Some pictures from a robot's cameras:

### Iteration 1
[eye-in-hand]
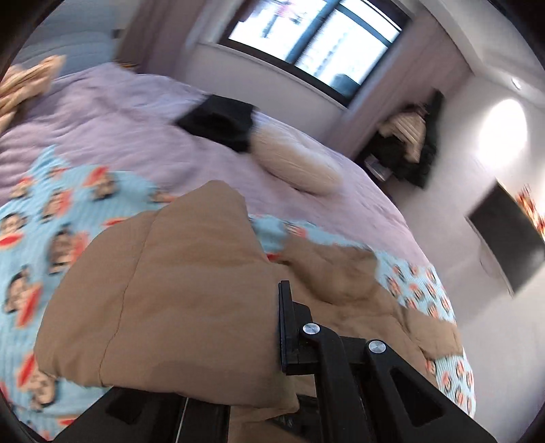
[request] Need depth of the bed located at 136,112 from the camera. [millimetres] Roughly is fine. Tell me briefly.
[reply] Estimated at 518mm.
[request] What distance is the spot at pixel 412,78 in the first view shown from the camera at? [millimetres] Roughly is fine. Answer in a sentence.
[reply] That's 1189mm.
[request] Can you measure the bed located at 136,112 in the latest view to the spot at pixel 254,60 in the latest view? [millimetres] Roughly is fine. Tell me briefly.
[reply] About 1198mm, straight-line.

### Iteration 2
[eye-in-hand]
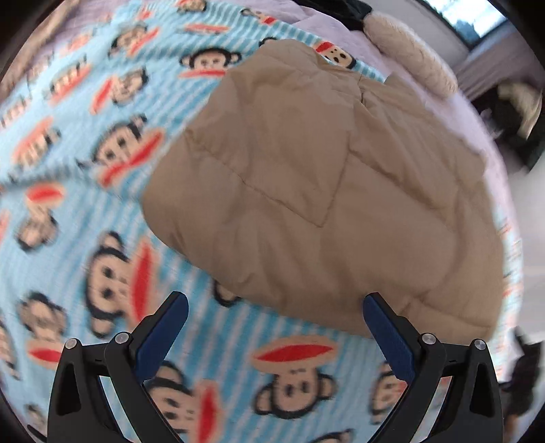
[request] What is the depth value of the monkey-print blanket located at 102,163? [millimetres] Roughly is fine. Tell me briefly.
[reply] Maybe 126mm.
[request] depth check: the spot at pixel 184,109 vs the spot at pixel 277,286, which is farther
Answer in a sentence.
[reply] The spot at pixel 184,109 sits farther back.
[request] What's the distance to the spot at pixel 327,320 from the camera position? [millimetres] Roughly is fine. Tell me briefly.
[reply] Depth: 134mm.

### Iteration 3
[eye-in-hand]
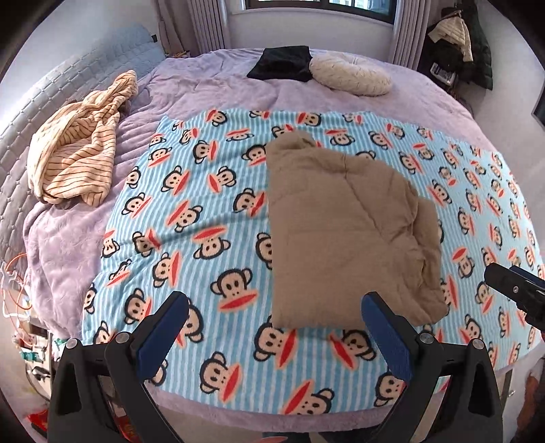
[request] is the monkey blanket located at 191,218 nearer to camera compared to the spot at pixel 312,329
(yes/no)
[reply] No.
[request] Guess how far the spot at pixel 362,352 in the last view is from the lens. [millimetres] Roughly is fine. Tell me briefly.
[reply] Around 273mm.
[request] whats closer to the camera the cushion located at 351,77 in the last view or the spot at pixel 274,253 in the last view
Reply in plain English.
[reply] Going with the spot at pixel 274,253 in the last view.
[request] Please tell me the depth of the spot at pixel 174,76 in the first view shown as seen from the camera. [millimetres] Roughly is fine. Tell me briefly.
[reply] 1153mm, roughly.
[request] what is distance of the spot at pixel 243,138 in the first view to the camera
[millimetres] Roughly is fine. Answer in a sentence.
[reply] The spot at pixel 243,138 in the first view sits about 660mm away.
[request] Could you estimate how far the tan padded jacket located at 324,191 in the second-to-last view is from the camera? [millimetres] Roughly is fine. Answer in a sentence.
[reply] The camera is 139mm from the tan padded jacket located at 324,191 in the second-to-last view.
